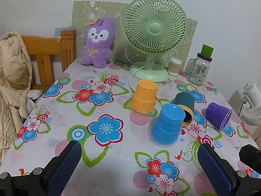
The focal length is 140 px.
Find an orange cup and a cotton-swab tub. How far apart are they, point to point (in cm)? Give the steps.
Orange cup: pixel (144, 98), depth ≈ 35.2 cm
Cotton-swab tub: pixel (174, 66), depth ≈ 62.3 cm
Gap across the image ≈ 21.8 cm
Depth gap = 62.3 - 35.2 = 27.1 cm
Distance = √(gap across the image² + depth gap²) = √(21.8² + 27.1²) = 34.8 cm
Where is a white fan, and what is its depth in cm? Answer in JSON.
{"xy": [258, 101], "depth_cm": 62.2}
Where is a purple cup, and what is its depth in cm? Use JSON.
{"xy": [219, 113], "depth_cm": 36.3}
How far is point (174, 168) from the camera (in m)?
0.261
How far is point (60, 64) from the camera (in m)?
0.645
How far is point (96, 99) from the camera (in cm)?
40.1
